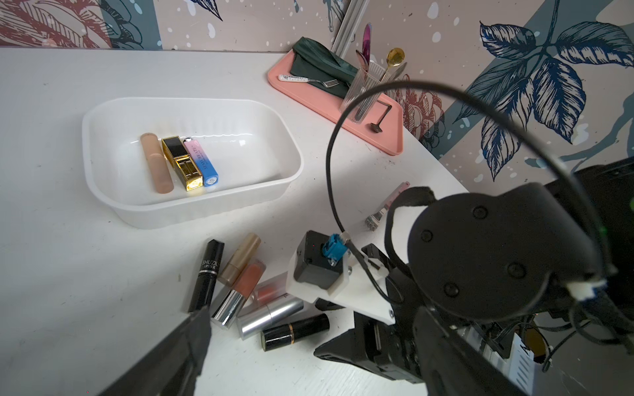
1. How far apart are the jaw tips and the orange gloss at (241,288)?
18.7 cm
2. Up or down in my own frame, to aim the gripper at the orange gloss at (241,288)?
down
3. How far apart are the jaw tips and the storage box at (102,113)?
33.0 cm
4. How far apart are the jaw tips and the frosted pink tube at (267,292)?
18.9 cm
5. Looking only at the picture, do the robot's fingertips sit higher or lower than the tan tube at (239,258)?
lower
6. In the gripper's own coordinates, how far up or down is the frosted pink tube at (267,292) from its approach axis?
13.1 cm down
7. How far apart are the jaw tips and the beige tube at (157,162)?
30.1 cm
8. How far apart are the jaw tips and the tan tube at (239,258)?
20.1 cm
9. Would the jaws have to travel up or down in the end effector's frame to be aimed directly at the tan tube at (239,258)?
down
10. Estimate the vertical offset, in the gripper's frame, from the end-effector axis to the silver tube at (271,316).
13.9 cm down
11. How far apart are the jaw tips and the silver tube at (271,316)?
17.8 cm
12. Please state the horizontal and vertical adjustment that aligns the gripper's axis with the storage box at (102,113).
24.8 cm left; 4.8 cm up
